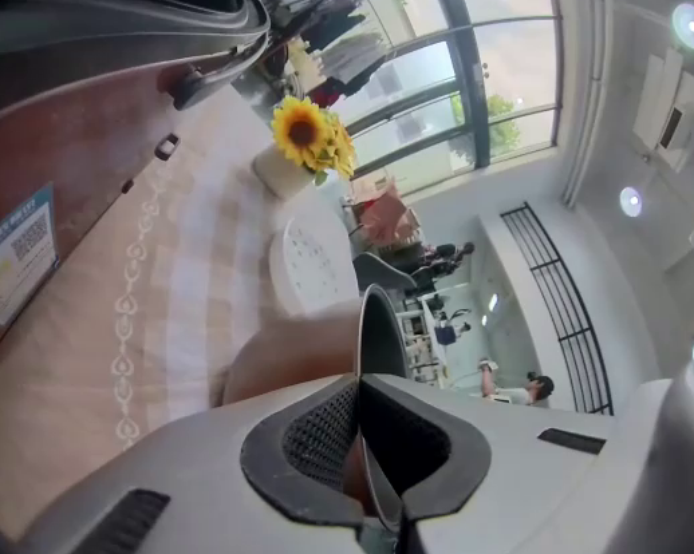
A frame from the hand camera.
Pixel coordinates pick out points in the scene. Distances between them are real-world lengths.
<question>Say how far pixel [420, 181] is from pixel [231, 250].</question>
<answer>4341 millimetres</answer>
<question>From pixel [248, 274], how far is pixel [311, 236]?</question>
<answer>190 millimetres</answer>
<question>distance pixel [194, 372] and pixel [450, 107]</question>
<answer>3987 millimetres</answer>
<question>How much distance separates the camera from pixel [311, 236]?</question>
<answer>411 millimetres</answer>
